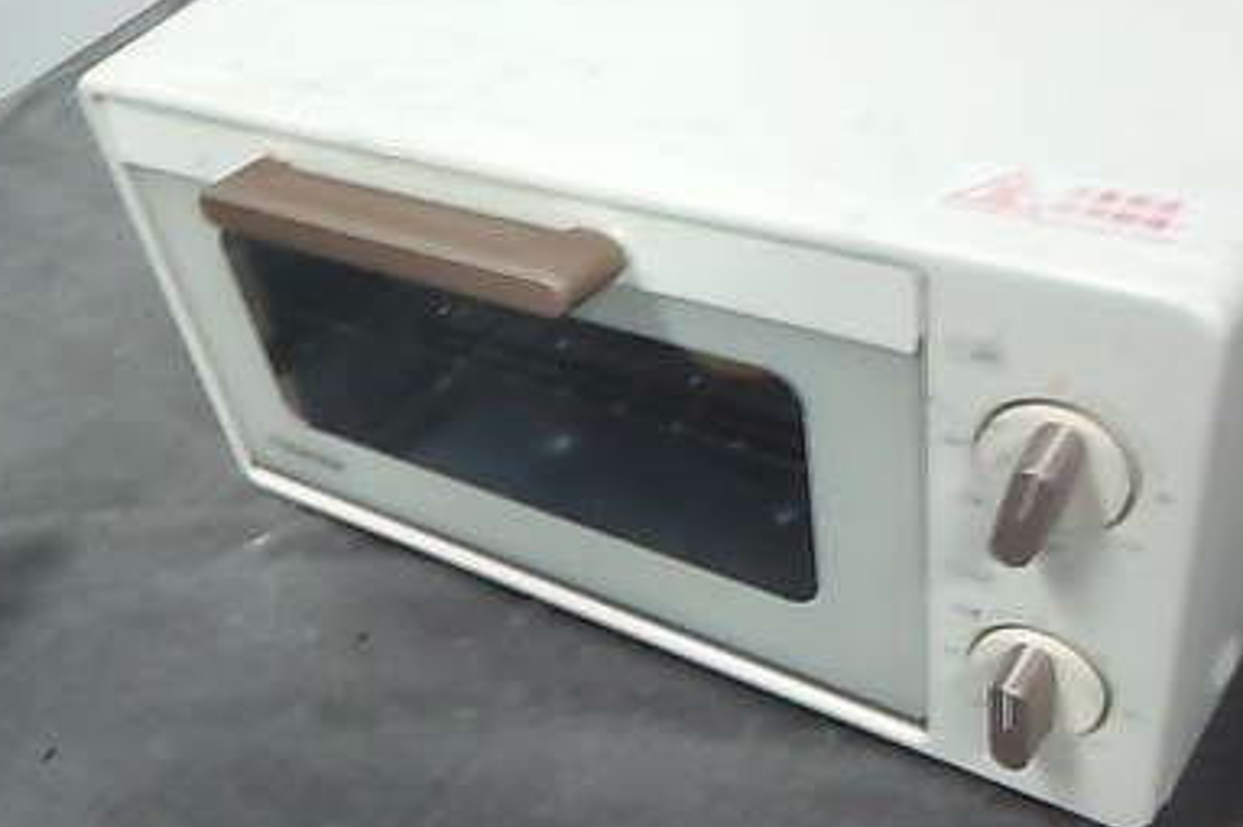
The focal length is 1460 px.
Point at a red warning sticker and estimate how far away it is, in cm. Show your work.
Location: (1007, 192)
Edges: (961, 183), (1188, 221)
Span in the image = sqrt((1188 - 961)^2 + (221 - 183)^2) = 230 px
Actual span ≈ 4.9 cm
Depth = focal length * actual span / span in the image = 1460 * 4.9 / 230 = 31.1 cm
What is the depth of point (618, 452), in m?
0.536
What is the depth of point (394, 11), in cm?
46.3
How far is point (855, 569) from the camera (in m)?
0.408
